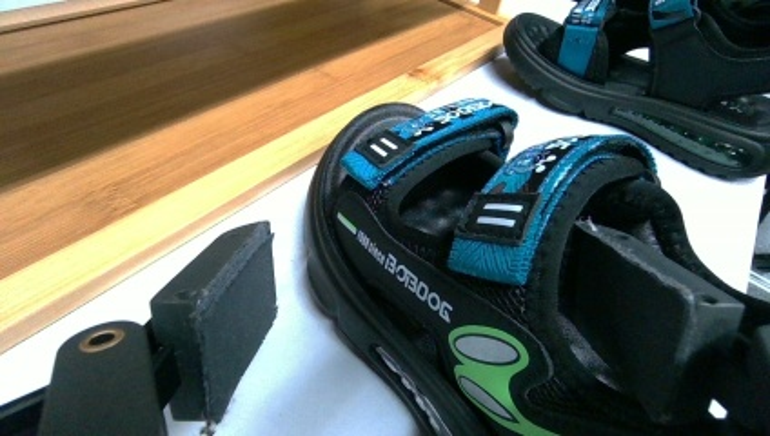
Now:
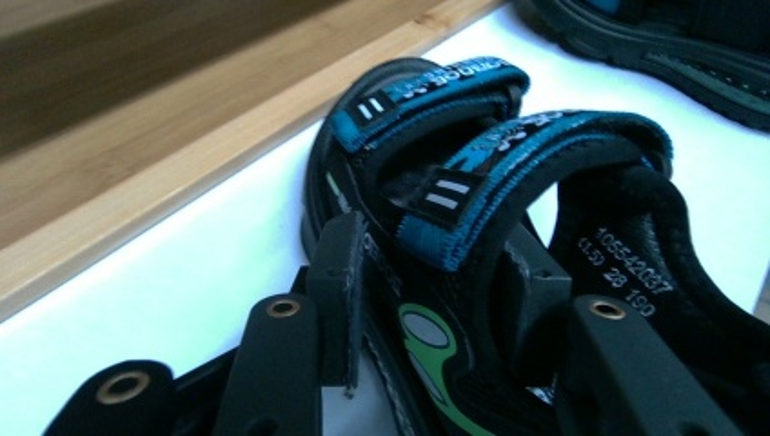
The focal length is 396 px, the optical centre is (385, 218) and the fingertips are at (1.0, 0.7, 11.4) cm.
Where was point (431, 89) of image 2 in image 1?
[437, 128]
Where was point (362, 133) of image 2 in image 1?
[380, 170]
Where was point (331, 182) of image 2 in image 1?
[344, 222]
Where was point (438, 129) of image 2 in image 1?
[447, 164]
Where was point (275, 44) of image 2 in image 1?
[277, 90]
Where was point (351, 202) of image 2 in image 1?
[374, 238]
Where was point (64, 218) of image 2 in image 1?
[67, 250]
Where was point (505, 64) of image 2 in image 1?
[496, 104]
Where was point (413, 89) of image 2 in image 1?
[420, 128]
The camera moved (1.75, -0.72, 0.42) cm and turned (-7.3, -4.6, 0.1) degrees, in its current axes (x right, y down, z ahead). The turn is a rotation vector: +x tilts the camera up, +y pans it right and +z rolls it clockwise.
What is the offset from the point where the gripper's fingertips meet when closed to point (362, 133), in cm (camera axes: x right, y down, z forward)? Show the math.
Same point in image 1: (380, 170)
Lens distortion: small
With the camera's turn undone = (380, 170) rotated by (7.3, 4.6, -0.1) degrees = (412, 117)
Parallax in x = 412 - 362 = 50 px
Pixels from centre = 412 - 385 = 27 px
Depth = (focal length · move right - pixels from centre · move ahead) / parallax = (396 · 1.75 - 27 · 0.42) / 50 = (693 - 11.34) / 50 = 681.66 / 50 = 13.6 cm
Right of the camera = (x - centre x) · depth / focal length = (362 - 385) · 13.6 / 396 = -0.8 cm
Down from the camera = (y - centre y) · depth / focal length = (133 - 218) · 13.6 / 396 = -2.9 cm
Offset = (right, down, depth) - fingertips = (-0.8, -2.9, 13.6) - (1.0, 0.7, 11.4) = (-1.8, -3.6, 2.2) cm
Between the fingers? no
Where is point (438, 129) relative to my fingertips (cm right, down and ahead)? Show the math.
Same point in image 1: (447, 164)
Lens distortion: small
With the camera's turn undone = (447, 164) rotated by (7.3, 4.6, -0.1) degrees = (482, 110)
Parallax in x = 482 - 438 = 44 px
Pixels from centre = 482 - 385 = 97 px
Depth = (focal length · move right - pixels from centre · move ahead) / parallax = (396 · 1.75 - 97 · 0.42) / 44 = (693 - 40.74) / 44 = 652.26 / 44 = 14.8 cm
Right of the camera = (x - centre x) · depth / focal length = (438 - 385) · 14.8 / 396 = 2.0 cm
Down from the camera = (y - centre y) · depth / focal length = (129 - 218) · 14.8 / 396 = -3.3 cm
Offset = (right, down, depth) - fingertips = (2.0, -3.3, 14.8) - (1.0, 0.7, 11.4) = (1.0, -4.0, 3.4) cm
Between the fingers? no
